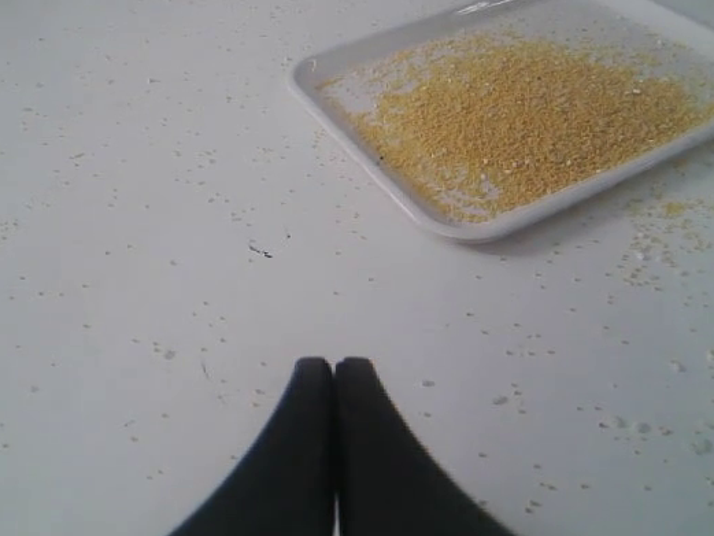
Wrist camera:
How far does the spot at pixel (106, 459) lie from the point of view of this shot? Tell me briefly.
The range from the camera to the spot at pixel (106, 459) is 25.6 centimetres.

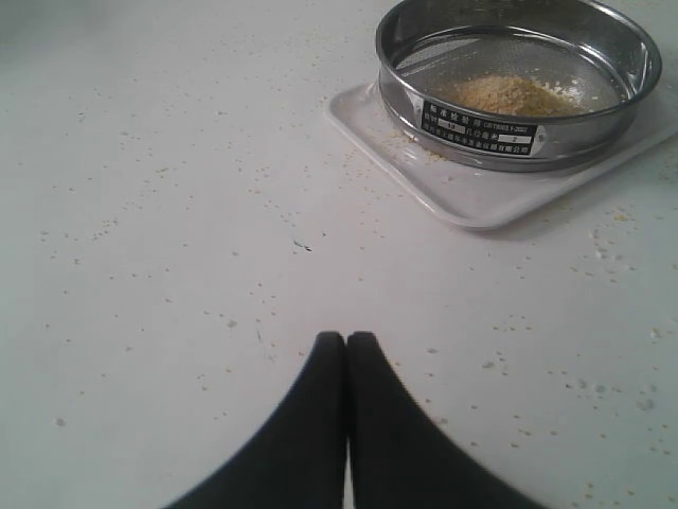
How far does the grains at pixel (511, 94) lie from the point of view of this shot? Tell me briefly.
The range from the camera to the grains at pixel (511, 94) is 37.6 centimetres.

